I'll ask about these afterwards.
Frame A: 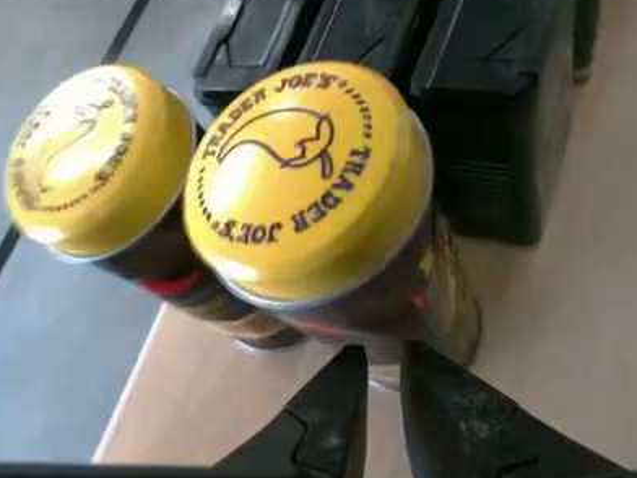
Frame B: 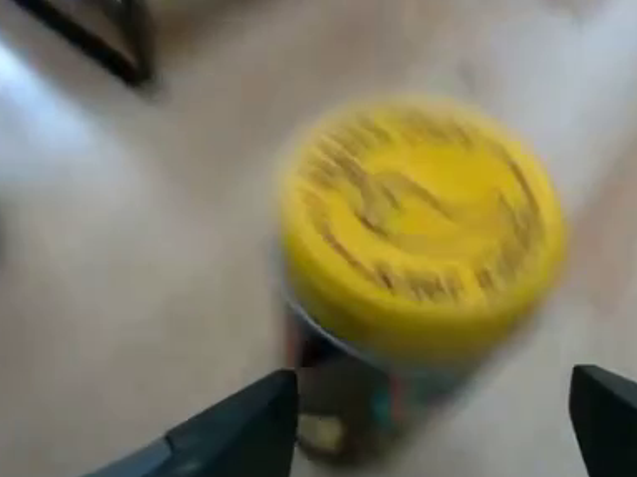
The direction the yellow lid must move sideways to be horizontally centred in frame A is right.
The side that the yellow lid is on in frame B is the right.
